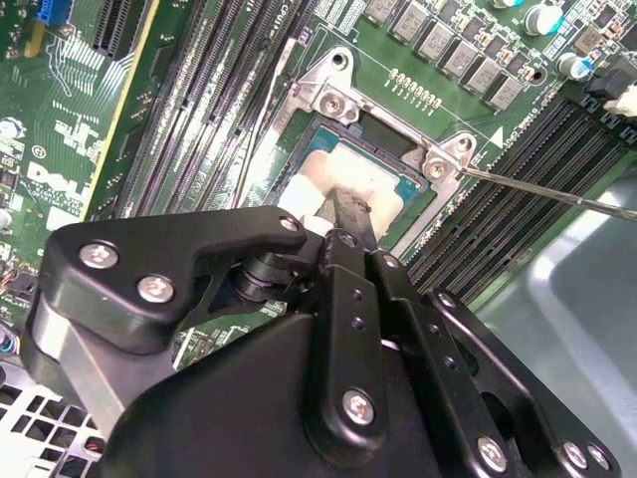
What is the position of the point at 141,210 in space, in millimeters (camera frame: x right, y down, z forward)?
(-73, -11, 165)

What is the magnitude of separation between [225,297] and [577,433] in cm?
8.9

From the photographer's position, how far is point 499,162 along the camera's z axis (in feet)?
0.510

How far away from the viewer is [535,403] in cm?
9.1

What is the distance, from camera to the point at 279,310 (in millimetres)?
196

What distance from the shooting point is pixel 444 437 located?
6.9cm

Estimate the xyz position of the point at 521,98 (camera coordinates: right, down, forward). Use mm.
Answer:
(75, -51, 143)

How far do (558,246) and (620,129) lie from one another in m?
0.056

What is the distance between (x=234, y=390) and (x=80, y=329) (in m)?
0.028

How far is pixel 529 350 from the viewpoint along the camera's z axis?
0.162 metres

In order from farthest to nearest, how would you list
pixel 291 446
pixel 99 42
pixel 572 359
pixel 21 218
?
pixel 21 218
pixel 572 359
pixel 99 42
pixel 291 446

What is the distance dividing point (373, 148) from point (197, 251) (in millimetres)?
89

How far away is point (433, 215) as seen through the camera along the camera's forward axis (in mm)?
166

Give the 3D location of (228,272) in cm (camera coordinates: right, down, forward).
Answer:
(-2.5, 1.0, 11.0)

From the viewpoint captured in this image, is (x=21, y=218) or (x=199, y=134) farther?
(x=21, y=218)

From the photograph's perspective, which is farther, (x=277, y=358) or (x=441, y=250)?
(x=441, y=250)

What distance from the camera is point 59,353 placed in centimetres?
6.8

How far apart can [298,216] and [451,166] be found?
2.47 inches

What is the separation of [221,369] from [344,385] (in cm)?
2.0

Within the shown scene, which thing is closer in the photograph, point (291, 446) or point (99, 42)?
point (291, 446)

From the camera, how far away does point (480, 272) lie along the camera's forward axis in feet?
0.594

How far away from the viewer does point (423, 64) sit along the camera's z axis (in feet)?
0.449

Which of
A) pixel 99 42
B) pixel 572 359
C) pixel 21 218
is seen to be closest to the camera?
pixel 99 42
